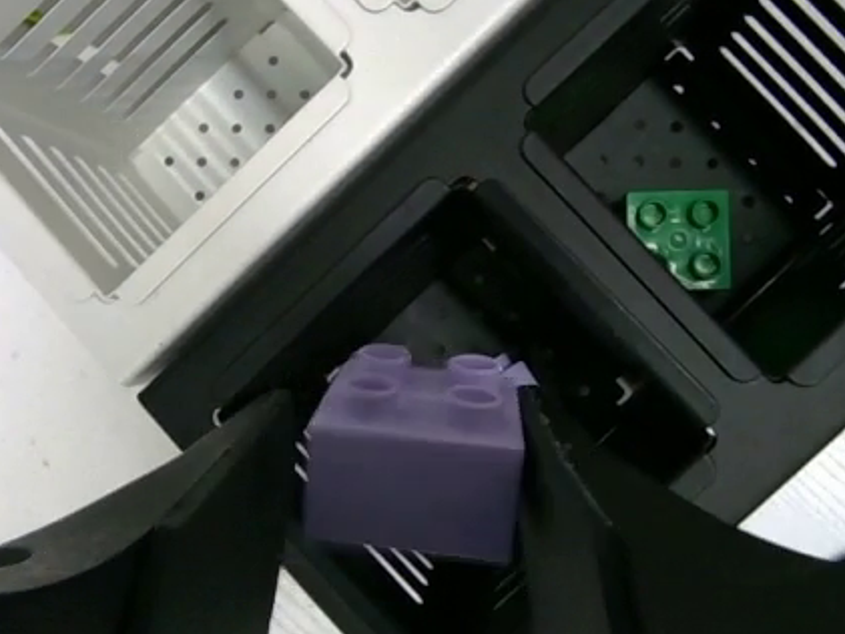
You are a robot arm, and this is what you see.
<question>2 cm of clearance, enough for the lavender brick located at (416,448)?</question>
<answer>No.</answer>
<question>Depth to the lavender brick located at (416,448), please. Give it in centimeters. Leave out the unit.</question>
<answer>11.7</answer>
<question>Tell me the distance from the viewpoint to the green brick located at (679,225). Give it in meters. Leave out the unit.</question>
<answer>0.248</answer>
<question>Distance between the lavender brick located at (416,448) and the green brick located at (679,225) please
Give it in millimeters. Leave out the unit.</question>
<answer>159</answer>
